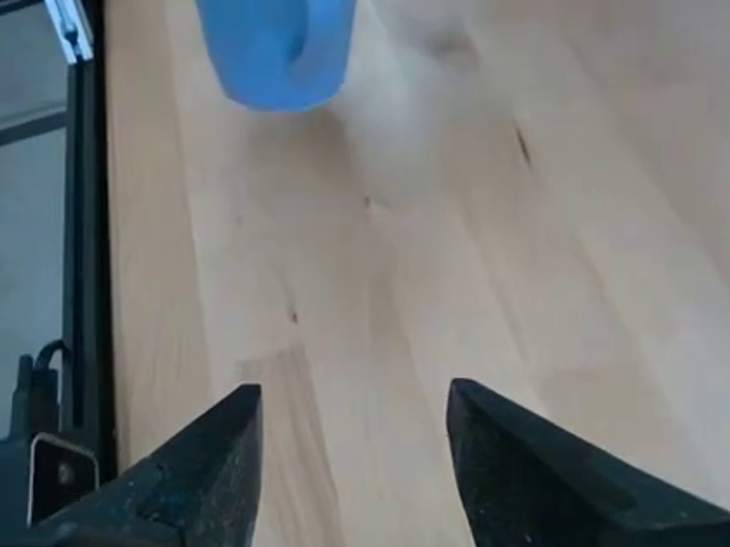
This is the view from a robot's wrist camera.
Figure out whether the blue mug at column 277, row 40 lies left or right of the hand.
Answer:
left
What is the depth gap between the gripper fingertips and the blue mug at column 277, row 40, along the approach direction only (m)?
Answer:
0.184
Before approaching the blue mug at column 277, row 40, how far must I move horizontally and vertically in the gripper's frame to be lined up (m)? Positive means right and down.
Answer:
[-0.022, -0.081]
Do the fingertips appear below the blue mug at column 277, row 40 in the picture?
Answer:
yes
